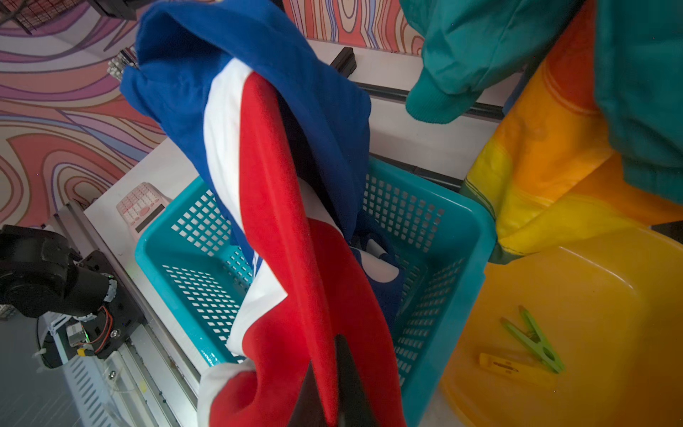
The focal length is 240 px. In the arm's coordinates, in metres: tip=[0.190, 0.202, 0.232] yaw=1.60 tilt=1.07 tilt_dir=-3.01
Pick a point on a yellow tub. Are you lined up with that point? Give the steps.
Yellow tub: pixel (572, 295)
Going straight down, the gripper lands at: (364, 374)
Offset right in the image: about 0.242 m
Offset up in the image: about 0.072 m
Image right, in the arm's axes = (cos(yaw), sin(yaw)) = (cos(1.60), sin(1.60)) = (-0.029, 1.000)
Image up, in the arm's axes = (-sin(yaw), cos(yaw)) = (-1.000, -0.029)
Move = offset right * image right + offset up * image up = 0.242 * (-0.029, 1.000) + 0.072 * (-1.000, -0.029) = (-0.079, 0.240) m
Target = tip + move = (0.190, 0.202) + (-0.079, 0.240) = (0.111, 0.442) m
Length of the move = sqrt((-0.079)^2 + 0.240^2) = 0.253 m
Lined up (within 0.02 m)? 0.253 >= 0.02, so no
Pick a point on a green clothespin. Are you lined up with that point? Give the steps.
Green clothespin: pixel (532, 338)
Going straight down, the gripper lands at: (364, 374)
Offset right in the image: about 0.185 m
Offset up in the image: about 0.032 m
Image right, in the arm's axes = (cos(yaw), sin(yaw)) = (cos(1.60), sin(1.60)) = (-0.029, 1.000)
Image up, in the arm's axes = (-sin(yaw), cos(yaw)) = (-1.000, -0.029)
Move = offset right * image right + offset up * image up = 0.185 * (-0.029, 1.000) + 0.032 * (-1.000, -0.029) = (-0.037, 0.184) m
Target = tip + move = (0.190, 0.202) + (-0.037, 0.184) = (0.153, 0.386) m
Length of the move = sqrt((-0.037)^2 + 0.184^2) = 0.188 m
Lined up (within 0.02 m)? 0.188 >= 0.02, so no
